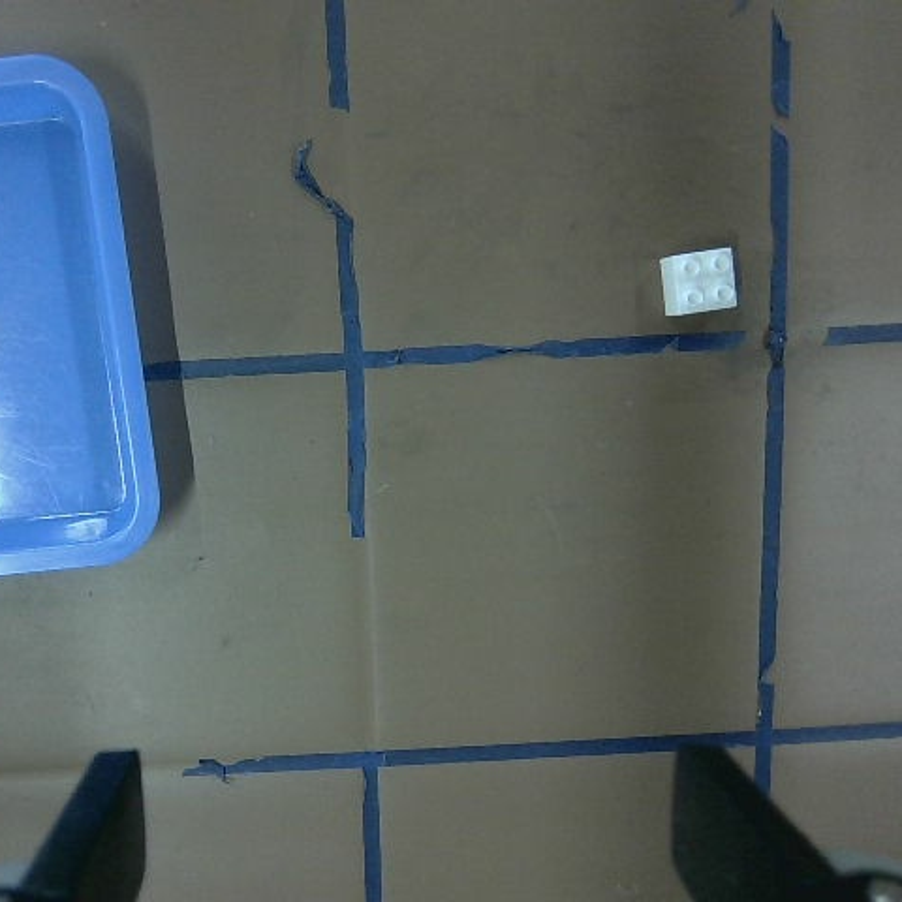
If the end effector travels 0.2 m straight along where it's pointed, does it stop short of the white block? Yes or no? Yes
Estimate the sideways and vertical offset of the white block from the gripper's line of sight. Answer in metres. Leave out the unit. Positive means right and down. (0.179, -0.122)
